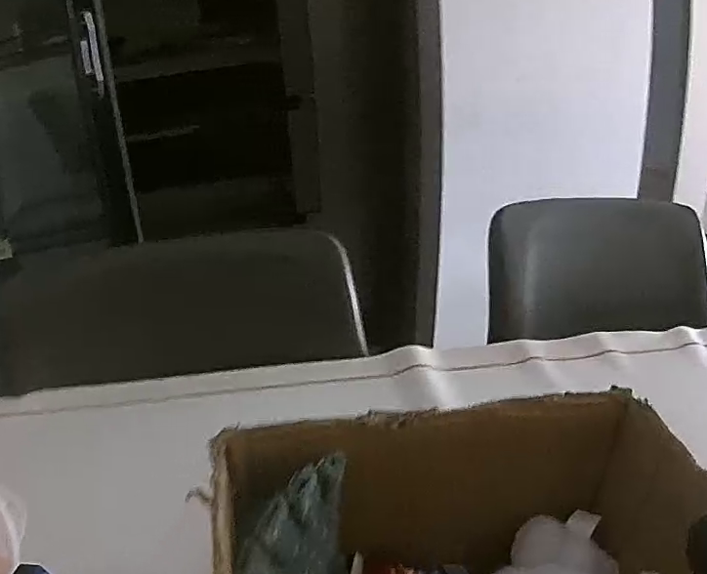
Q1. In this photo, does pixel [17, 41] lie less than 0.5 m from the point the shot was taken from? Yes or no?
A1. no

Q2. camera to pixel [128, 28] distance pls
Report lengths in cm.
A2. 136.4 cm

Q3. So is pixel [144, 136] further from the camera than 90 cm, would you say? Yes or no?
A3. yes

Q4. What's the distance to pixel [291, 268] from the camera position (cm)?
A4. 58.4 cm

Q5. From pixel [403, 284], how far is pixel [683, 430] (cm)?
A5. 121.3 cm

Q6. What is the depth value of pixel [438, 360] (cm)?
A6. 59.6 cm

